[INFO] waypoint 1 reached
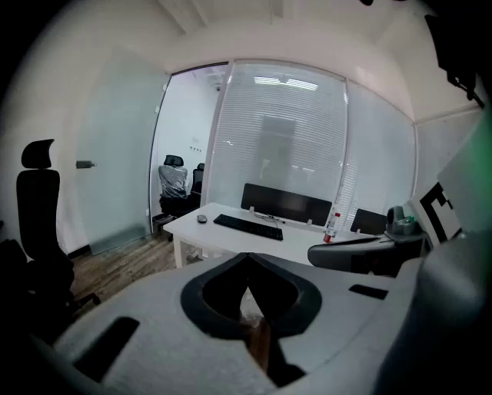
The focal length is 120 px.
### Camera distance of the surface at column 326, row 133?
85 cm.

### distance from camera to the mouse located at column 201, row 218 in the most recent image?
70 cm.

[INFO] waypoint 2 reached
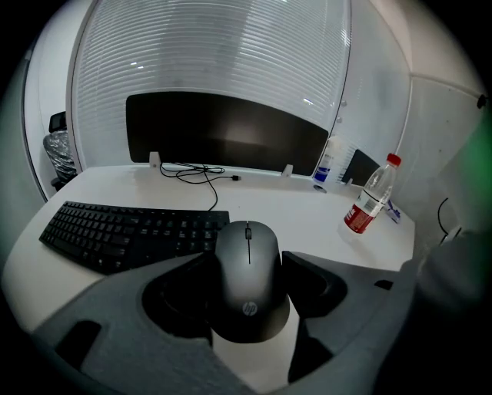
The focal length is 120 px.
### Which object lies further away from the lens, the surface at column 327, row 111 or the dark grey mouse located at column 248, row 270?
The surface at column 327, row 111.

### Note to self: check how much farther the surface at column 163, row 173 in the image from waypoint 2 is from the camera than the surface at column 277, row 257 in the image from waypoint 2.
24 cm.

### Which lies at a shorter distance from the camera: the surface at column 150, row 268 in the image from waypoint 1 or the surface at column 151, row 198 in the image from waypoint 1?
The surface at column 150, row 268 in the image from waypoint 1.

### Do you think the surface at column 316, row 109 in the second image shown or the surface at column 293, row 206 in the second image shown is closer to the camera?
The surface at column 293, row 206 in the second image shown.

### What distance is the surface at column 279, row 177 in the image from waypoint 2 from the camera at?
48 cm.

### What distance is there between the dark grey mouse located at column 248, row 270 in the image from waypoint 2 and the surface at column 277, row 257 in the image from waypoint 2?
3 cm.

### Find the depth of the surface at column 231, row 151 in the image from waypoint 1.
103 cm.

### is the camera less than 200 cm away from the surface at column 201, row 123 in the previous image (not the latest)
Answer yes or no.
No.

